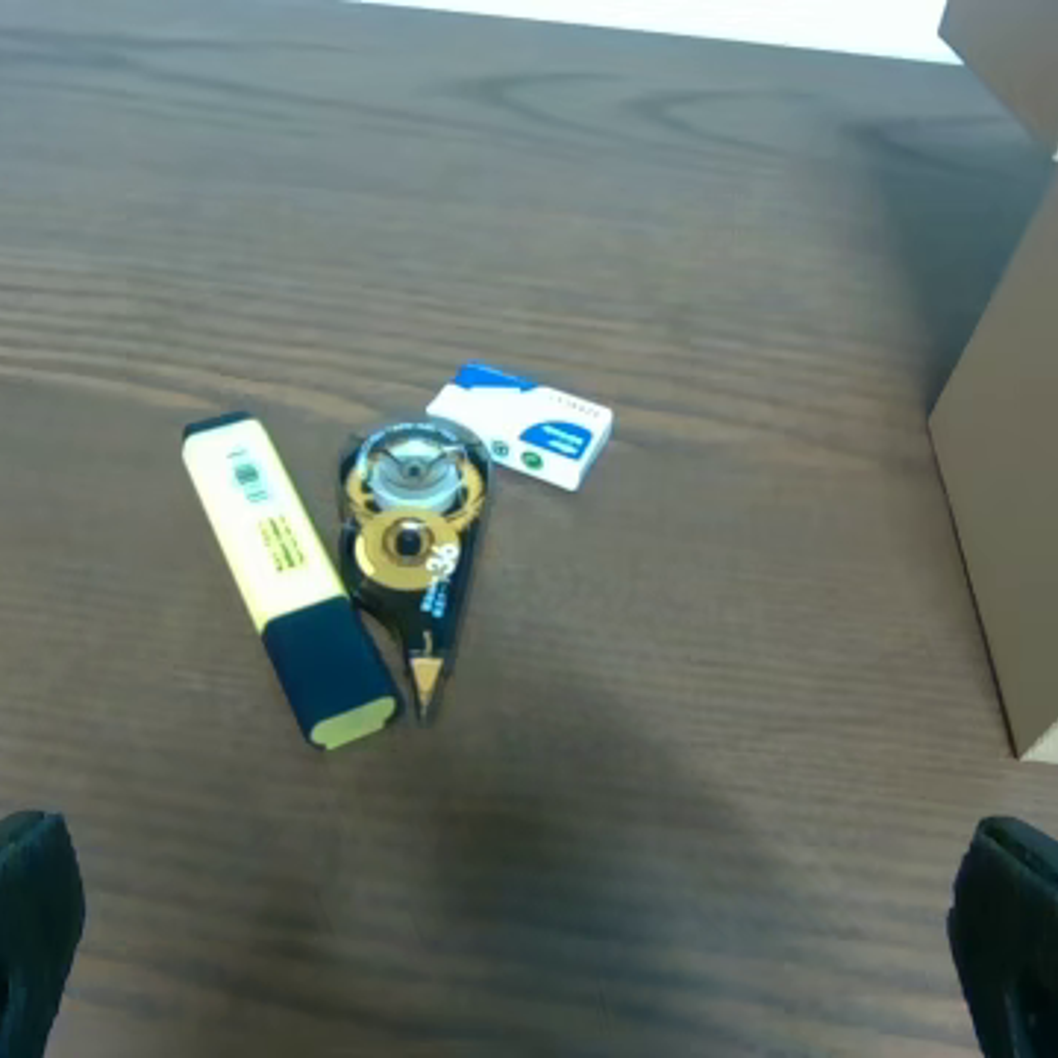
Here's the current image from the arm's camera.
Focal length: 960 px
the yellow highlighter at x=336, y=680 span across (inches)	0.9
the yellow highlighter at x=336, y=680 observed depth (inches)	9.3
